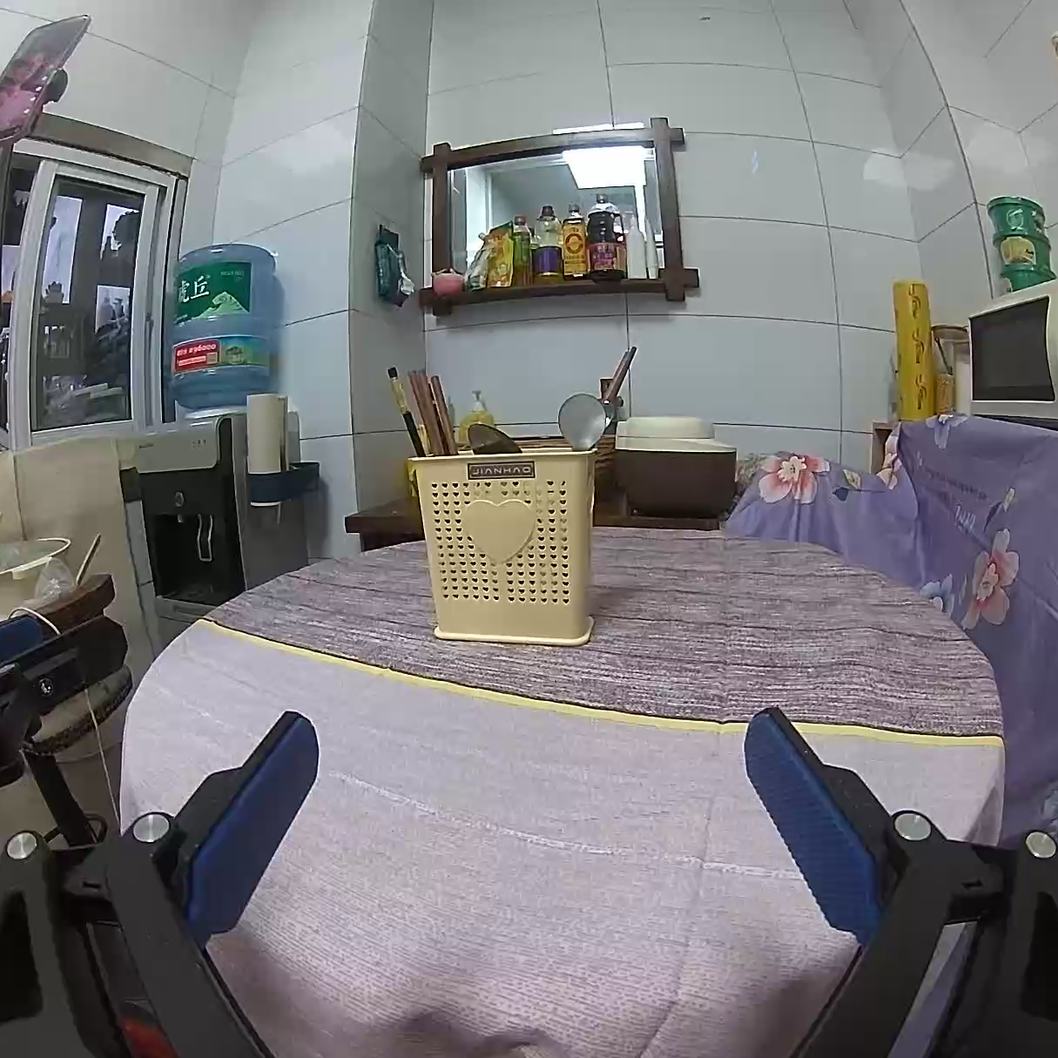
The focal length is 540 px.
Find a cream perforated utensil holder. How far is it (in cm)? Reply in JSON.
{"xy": [508, 524], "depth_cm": 41.1}
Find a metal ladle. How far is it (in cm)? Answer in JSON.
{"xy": [584, 414], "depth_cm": 38.6}
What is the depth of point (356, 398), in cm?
116.2
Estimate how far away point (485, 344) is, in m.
1.43
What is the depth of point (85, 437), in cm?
88.0
